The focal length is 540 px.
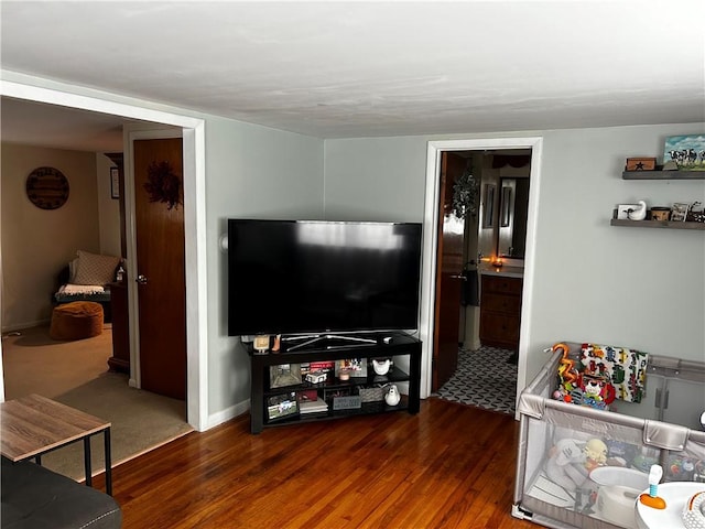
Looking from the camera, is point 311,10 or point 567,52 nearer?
point 311,10

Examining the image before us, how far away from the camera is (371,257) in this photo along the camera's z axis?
410cm

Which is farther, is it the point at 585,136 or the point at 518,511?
the point at 585,136

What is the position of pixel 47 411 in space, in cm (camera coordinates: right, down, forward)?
(-146, 70, 257)

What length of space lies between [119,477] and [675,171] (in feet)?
12.6

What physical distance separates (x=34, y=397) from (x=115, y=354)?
2.38m

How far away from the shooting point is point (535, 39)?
174 cm

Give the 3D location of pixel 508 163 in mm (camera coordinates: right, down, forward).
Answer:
(1776, -1148, 6121)

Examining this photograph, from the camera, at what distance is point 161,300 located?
4324 millimetres

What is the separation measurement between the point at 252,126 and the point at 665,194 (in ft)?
9.42

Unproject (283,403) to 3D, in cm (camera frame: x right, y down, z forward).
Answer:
(-50, 101, 391)

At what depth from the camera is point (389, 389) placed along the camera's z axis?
420 centimetres

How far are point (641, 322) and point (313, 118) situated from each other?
2.61m

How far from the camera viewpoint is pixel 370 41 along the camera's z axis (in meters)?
1.80

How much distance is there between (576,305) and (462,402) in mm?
1289

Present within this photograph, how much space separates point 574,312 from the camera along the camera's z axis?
3.87m

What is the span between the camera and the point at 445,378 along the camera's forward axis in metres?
4.96

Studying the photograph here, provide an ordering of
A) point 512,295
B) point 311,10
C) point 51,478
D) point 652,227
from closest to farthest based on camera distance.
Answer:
point 311,10
point 51,478
point 652,227
point 512,295

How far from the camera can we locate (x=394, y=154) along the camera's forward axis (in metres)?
4.51

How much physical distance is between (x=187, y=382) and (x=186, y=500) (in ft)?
3.46

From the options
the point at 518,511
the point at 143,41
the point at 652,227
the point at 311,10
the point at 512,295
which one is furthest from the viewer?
the point at 512,295

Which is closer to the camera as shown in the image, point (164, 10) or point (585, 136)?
point (164, 10)

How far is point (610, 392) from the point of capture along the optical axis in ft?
11.5
